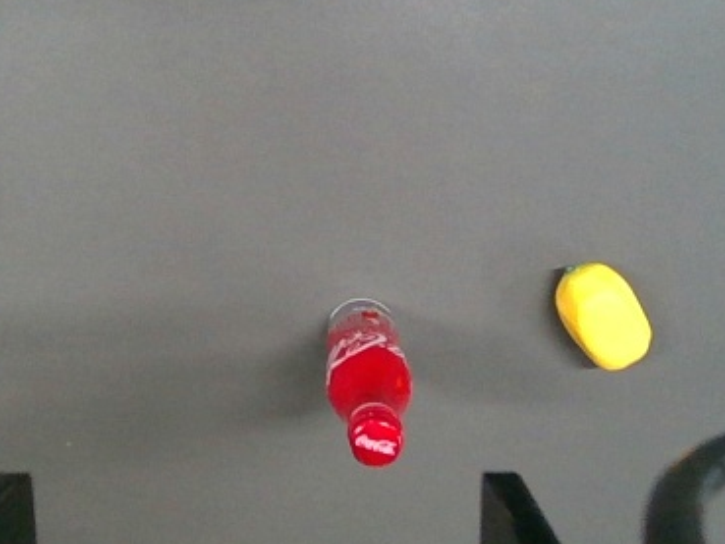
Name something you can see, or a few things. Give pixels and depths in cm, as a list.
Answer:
- coke bottle (366, 387): 42.2 cm

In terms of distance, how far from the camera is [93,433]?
1.893ft

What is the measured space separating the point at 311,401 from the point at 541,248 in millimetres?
206

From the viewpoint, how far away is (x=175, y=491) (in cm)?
59.1

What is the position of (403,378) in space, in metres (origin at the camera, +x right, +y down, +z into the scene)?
(0.023, 0.061, 0.450)

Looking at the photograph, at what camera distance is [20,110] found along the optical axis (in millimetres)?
520

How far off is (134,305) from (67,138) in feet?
0.434

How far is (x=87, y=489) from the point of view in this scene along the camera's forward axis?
58.7 centimetres

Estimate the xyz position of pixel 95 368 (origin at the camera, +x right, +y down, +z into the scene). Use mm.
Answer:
(-204, 74, 566)

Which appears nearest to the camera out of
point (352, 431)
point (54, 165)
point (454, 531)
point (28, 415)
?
point (352, 431)

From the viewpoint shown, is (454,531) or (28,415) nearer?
(28,415)

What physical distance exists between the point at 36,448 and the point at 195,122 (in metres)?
0.283

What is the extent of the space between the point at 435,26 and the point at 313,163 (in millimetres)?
129

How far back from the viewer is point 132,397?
22.55 inches

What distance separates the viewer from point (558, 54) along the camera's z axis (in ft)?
1.767

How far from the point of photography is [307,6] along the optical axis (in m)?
0.519

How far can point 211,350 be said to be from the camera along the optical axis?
569mm

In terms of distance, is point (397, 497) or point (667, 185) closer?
point (667, 185)
